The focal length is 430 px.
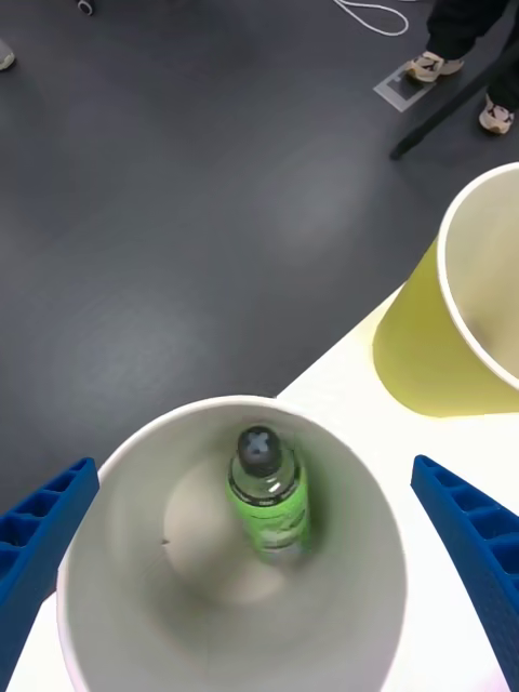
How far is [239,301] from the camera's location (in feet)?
4.54

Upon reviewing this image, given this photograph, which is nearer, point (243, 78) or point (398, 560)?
point (398, 560)

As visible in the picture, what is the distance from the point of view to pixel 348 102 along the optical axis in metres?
1.66

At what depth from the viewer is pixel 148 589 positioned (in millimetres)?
369

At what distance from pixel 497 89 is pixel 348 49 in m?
0.61

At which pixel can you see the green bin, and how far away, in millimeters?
[444, 347], 338 millimeters

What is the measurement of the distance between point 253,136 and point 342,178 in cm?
36.7

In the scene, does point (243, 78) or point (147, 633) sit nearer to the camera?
point (147, 633)

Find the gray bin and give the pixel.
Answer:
[358, 607]

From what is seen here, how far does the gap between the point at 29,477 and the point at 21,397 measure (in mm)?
234

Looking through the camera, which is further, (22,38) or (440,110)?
(22,38)

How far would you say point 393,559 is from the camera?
10.56 inches

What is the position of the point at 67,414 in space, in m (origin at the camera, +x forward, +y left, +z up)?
(1.238, 0.556, -0.195)

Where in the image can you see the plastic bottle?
[271,502]

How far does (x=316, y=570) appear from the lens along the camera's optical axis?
1.308 ft

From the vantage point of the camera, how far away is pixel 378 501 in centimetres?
27.1

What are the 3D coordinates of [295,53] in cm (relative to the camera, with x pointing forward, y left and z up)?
(171.4, -15.5, 120.1)

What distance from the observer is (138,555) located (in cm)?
37.4

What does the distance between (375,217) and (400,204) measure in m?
0.12

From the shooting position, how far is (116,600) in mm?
301
